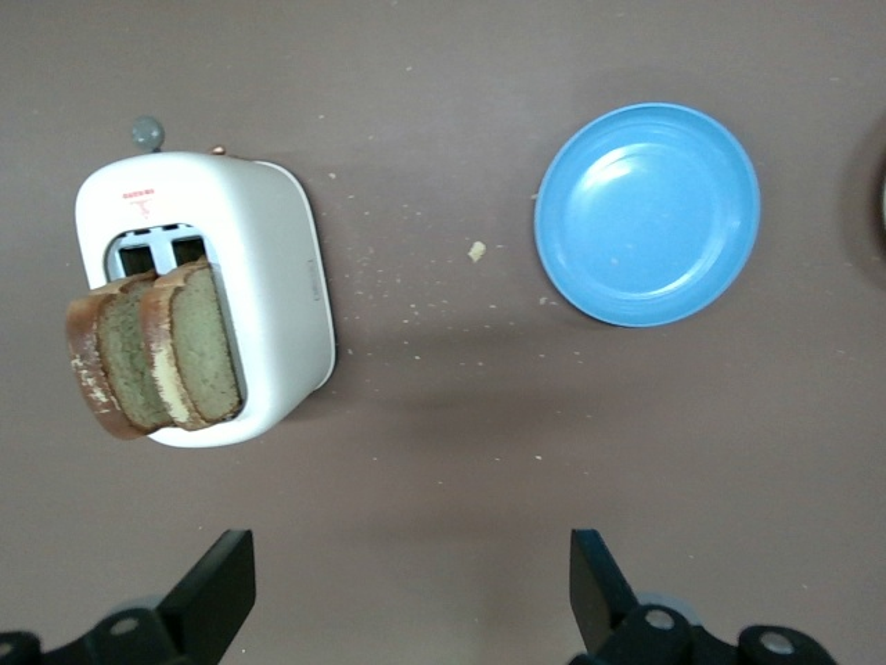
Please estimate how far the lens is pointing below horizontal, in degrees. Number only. 77
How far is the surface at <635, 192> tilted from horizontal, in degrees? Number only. 2
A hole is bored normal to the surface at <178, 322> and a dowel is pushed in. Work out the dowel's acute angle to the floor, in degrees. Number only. 6
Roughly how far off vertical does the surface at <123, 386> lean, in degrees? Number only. 0
